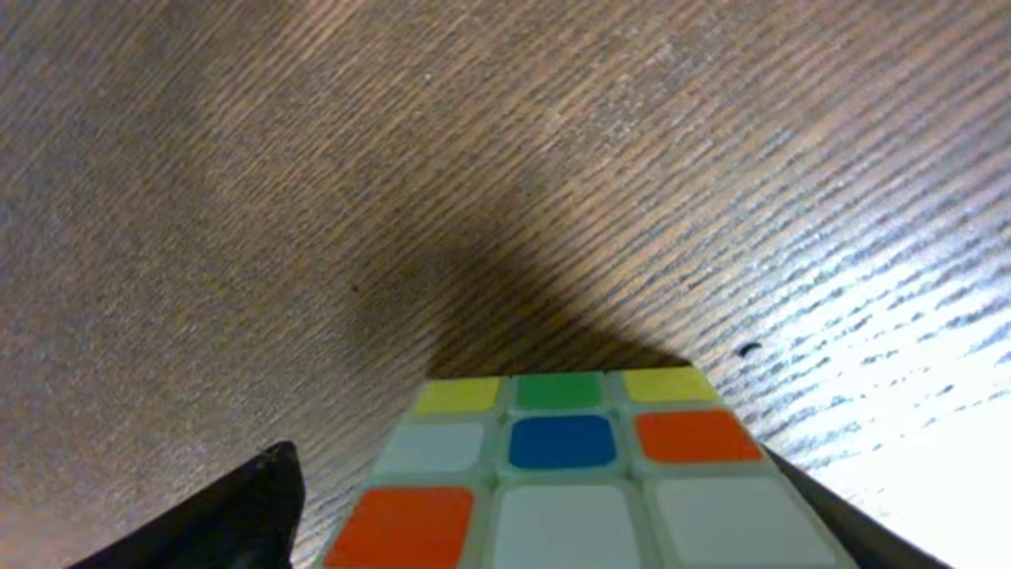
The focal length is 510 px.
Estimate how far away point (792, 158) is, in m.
0.091
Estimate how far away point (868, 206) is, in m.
0.092
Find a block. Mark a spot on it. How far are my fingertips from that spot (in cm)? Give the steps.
Where the fingertips would meet: pixel (499, 471), depth ≈ 9.5 cm
Block: pixel (732, 522), depth ≈ 6.0 cm
Ahead = object depth - fingertip depth = 6.0 - 9.5 = -3.5 cm
Right of the fingertips ≈ 2.7 cm
Down from the fingertips ≈ -0.7 cm
Total distance = sqrt(ahead^2 + right^2 + down^2) = sqrt((-3.5)^2 + 2.7^2 + (-0.7)^2) = 4.5 cm
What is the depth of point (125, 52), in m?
0.099
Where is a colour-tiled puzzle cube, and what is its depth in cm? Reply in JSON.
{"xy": [588, 468], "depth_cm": 7.2}
